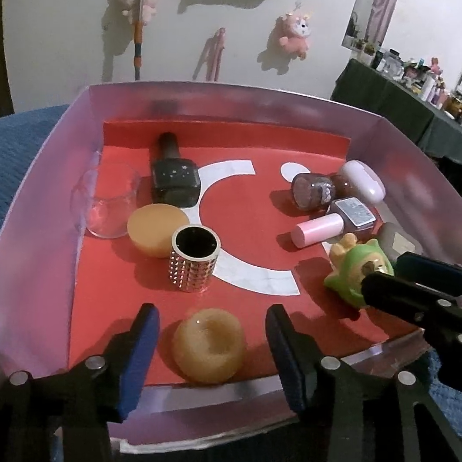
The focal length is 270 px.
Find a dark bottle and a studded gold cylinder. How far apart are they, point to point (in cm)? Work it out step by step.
Dark bottle: pixel (173, 173), depth ≈ 18.4 cm
Studded gold cylinder: pixel (193, 260), depth ≈ 12.9 cm
Gap across the image ≈ 6.0 cm
Depth gap = 18.4 - 12.9 = 5.5 cm
Straight-line distance = √(gap across the image² + depth gap²) = √(6.0² + 5.5²) = 8.1 cm
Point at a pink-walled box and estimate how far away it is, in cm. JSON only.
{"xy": [9, 242], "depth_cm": 8.1}
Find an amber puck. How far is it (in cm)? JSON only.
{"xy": [154, 227], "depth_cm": 15.7}
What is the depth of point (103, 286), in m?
0.143
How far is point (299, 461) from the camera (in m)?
0.097
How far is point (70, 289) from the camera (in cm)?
13.5
